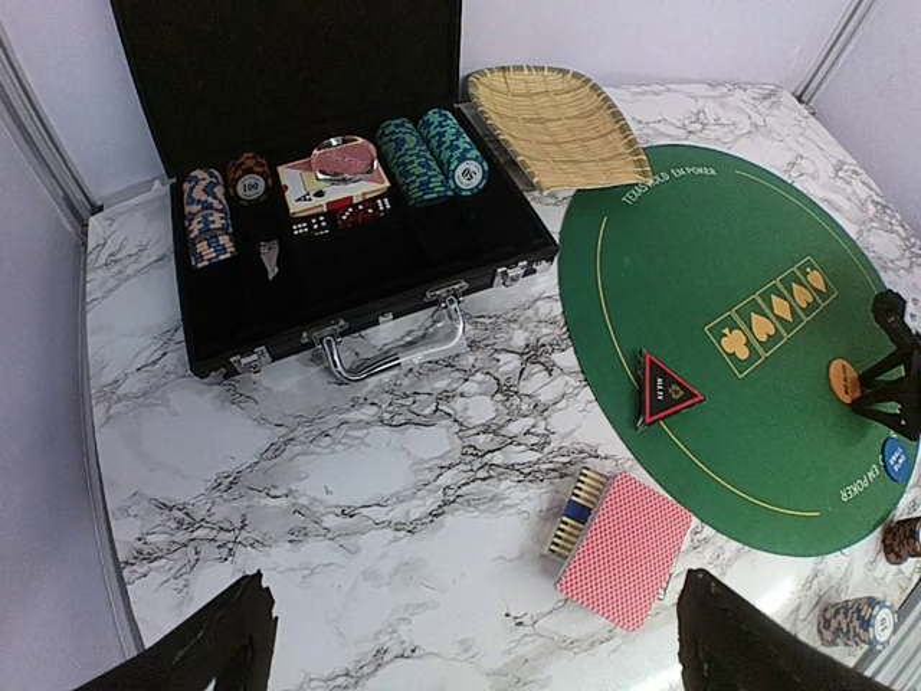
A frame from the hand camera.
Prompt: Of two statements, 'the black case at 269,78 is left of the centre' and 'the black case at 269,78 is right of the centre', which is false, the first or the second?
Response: the second

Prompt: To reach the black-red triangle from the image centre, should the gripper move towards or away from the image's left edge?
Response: away from

